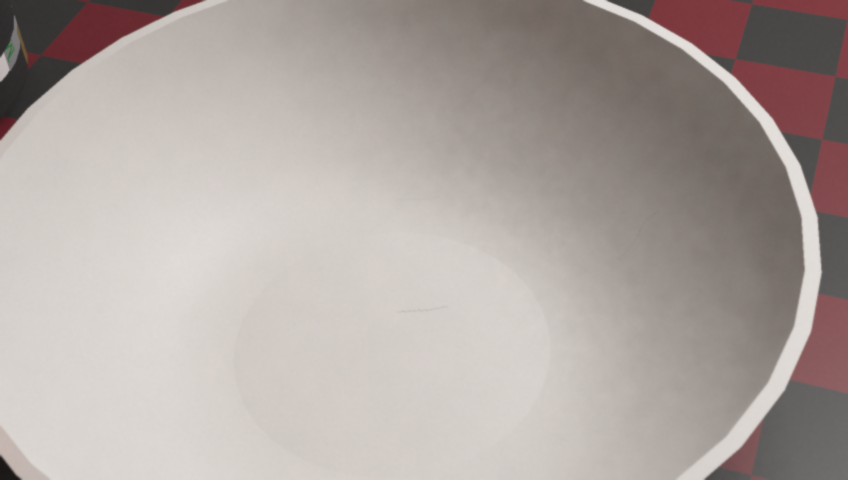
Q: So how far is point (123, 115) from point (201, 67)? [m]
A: 0.023
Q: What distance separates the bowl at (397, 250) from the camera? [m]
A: 0.313
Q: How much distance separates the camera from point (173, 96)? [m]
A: 0.313
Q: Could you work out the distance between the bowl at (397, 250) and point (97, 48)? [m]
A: 0.127
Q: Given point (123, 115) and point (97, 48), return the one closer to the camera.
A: point (123, 115)
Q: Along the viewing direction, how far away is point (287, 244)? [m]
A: 0.315
